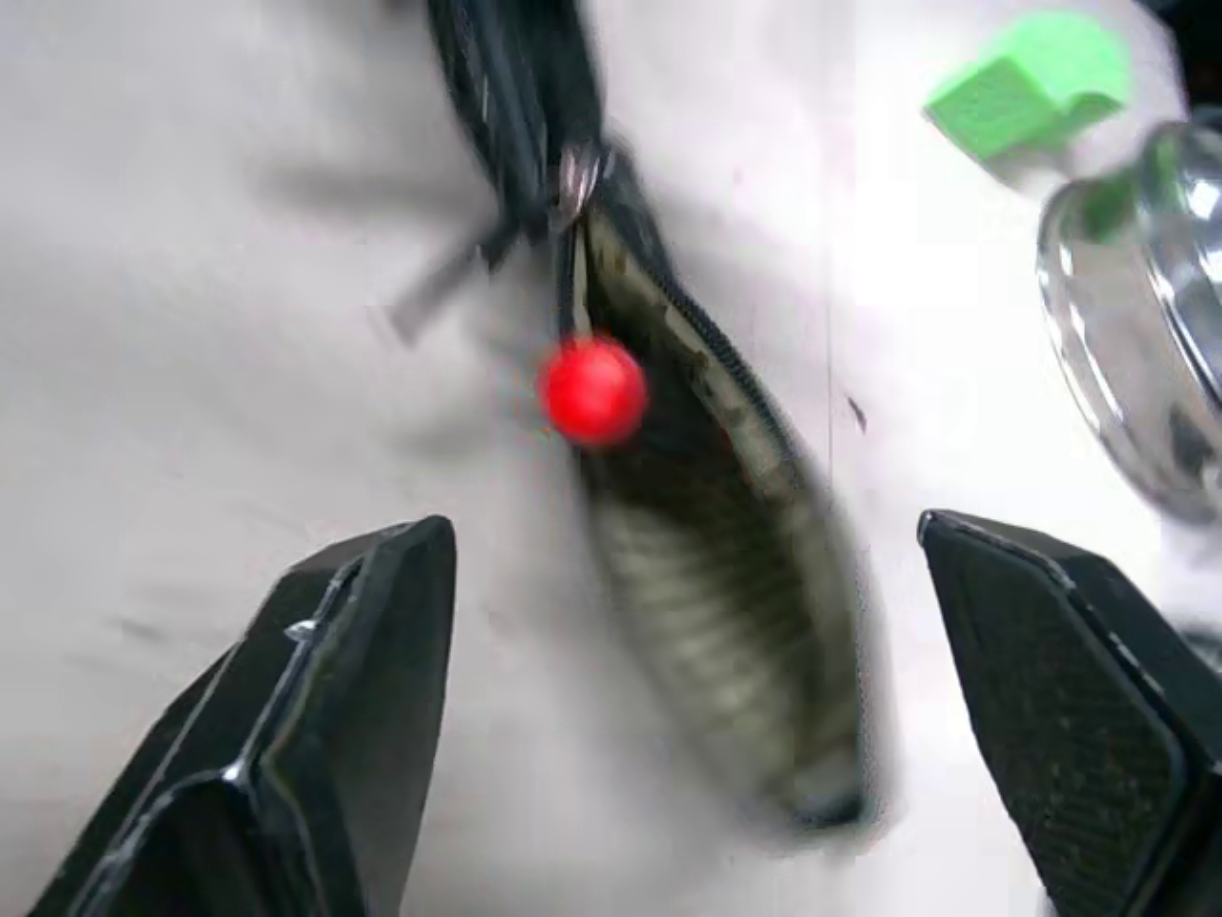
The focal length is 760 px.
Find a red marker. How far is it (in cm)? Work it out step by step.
Pixel: (592, 386)
Edge pixels: (543, 401), (645, 381)
Size in the image = √((645 − 543)² + (401 − 381)²) = 104 px
Physical size ≈ 2.2 cm
Distance = focal length × physical size / size in the image = 760 × 2.2 / 104 = 16.1 cm
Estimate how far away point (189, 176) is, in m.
0.191
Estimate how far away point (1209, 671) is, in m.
0.061
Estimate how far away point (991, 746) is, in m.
0.086
